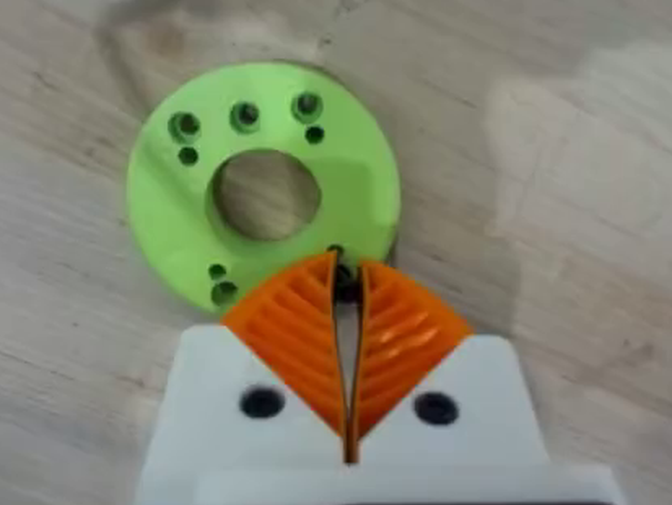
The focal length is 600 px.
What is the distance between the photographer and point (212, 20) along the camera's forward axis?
186 millimetres

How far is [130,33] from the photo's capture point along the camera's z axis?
7.29 inches

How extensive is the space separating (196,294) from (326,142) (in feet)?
0.22

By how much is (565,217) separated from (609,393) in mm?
82

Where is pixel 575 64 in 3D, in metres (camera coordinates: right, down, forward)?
(0.080, -0.063, 0.198)

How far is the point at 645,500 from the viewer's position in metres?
0.27

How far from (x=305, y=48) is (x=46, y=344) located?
143 millimetres

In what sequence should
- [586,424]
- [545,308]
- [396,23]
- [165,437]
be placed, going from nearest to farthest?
[165,437], [396,23], [545,308], [586,424]

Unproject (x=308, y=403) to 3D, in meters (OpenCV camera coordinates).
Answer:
(-0.007, 0.036, 0.143)

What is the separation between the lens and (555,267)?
0.22m

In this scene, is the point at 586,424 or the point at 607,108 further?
the point at 586,424

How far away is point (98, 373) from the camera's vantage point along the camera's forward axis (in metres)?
0.23

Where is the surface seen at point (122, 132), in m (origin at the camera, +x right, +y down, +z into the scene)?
(-0.071, -0.040, 0.196)

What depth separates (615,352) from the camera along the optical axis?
24.0cm

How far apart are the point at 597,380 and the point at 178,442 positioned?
0.600 ft

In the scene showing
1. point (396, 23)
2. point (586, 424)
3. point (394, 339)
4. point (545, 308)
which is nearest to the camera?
point (394, 339)

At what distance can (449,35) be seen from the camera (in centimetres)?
19.2

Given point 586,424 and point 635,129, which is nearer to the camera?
point 635,129

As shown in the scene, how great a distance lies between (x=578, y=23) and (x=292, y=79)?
9.7 cm

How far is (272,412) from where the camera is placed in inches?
5.47

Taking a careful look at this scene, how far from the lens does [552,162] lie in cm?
21.0

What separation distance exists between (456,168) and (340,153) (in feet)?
0.15

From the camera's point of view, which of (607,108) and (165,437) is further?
(607,108)
